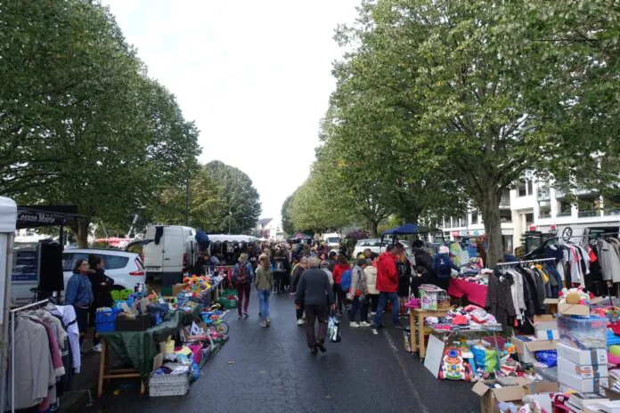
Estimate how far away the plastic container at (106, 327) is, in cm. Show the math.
Opposite edges: (95, 328), (115, 327)
Real size ~ 28.4 cm
Size in pixels = sqrt((115 - 95)**2 + (328 - 327)**2) = 20 px
Focal length ~ 450 px
Depth = focal length * real size / size in pixels = 450 * 28.4 / 20 = 639.0 cm
